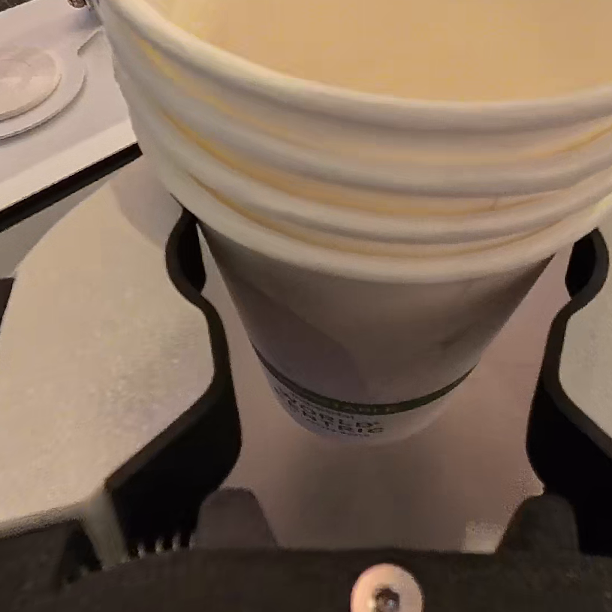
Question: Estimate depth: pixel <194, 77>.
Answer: About 6.3 centimetres.

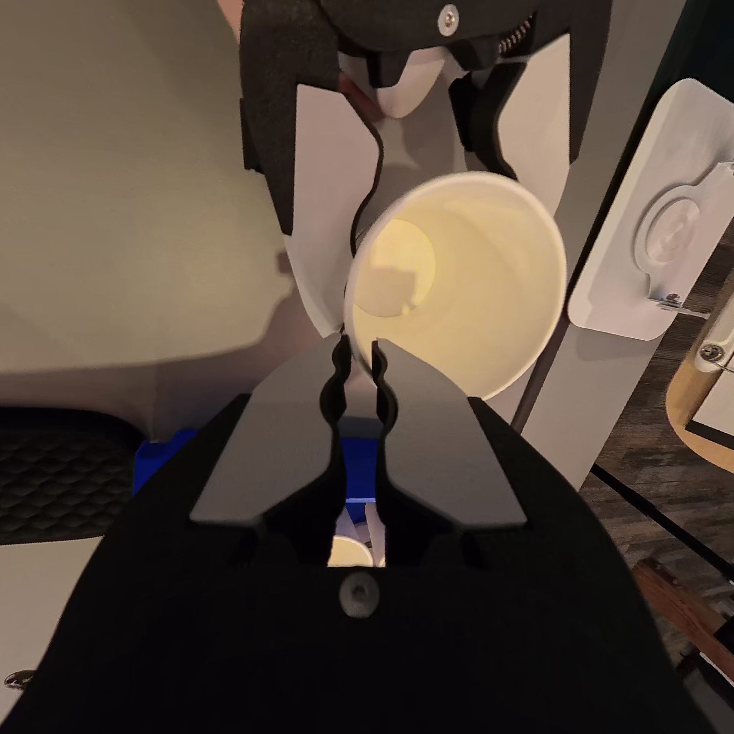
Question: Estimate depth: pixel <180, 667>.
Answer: About 4.1 centimetres.

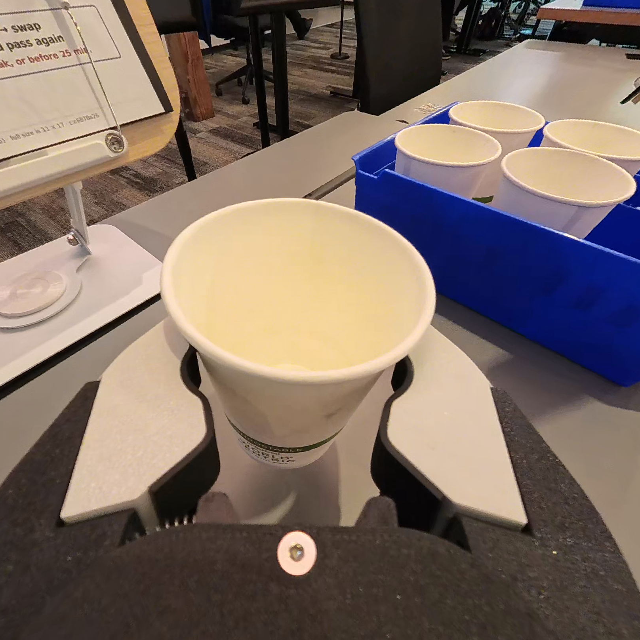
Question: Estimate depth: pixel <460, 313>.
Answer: About 31.3 centimetres.

